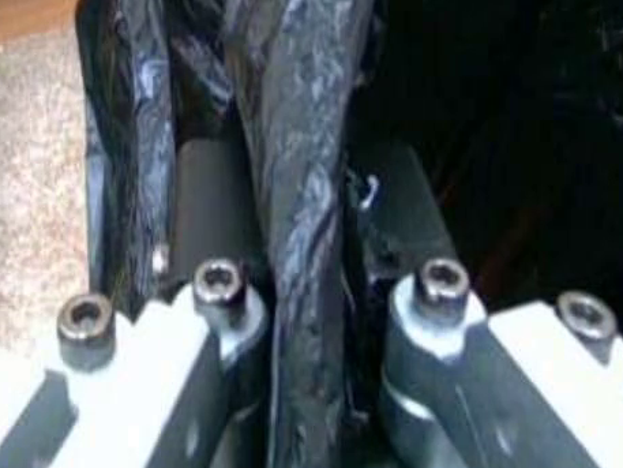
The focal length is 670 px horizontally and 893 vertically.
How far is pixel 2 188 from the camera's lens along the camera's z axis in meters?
0.56

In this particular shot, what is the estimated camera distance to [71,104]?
0.61 m

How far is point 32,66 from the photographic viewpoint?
643 mm

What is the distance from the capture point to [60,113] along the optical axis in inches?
23.97
